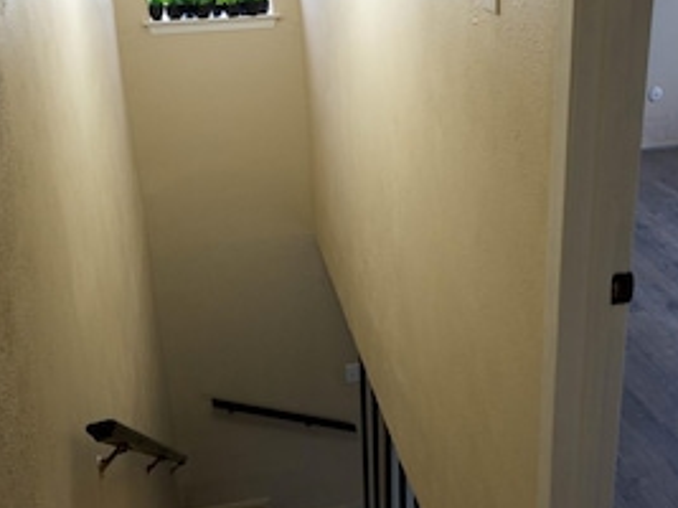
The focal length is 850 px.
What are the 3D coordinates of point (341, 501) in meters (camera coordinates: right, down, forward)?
(0.04, 1.81, 6.26)

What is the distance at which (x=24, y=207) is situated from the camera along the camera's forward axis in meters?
1.69

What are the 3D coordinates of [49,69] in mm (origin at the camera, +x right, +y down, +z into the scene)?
(-732, -472, 2247)

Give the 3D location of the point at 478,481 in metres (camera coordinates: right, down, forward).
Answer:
(0.37, 0.59, 2.17)

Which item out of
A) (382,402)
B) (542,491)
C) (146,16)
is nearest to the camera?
(542,491)

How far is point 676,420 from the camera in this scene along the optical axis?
2.79 metres

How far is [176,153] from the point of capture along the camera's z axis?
4921 mm

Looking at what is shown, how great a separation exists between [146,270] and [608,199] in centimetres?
358

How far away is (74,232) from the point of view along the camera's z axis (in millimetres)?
2348

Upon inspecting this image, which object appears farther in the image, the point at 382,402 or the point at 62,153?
the point at 382,402

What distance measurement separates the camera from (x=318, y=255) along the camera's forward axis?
5.42 m

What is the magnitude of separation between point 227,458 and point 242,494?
0.33m

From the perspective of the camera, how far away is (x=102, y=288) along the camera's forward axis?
2.80m

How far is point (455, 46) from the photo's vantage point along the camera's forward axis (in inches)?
77.8

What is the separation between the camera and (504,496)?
6.41 feet

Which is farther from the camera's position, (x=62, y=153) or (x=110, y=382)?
(x=110, y=382)

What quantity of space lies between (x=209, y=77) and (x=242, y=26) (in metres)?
0.34

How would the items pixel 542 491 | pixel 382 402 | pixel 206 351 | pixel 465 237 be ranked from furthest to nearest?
1. pixel 206 351
2. pixel 382 402
3. pixel 465 237
4. pixel 542 491

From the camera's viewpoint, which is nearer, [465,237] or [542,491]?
[542,491]

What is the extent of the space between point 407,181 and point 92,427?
1191mm

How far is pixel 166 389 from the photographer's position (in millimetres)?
5323

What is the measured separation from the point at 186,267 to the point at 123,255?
1.72 meters

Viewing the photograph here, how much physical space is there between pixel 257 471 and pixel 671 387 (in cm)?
371
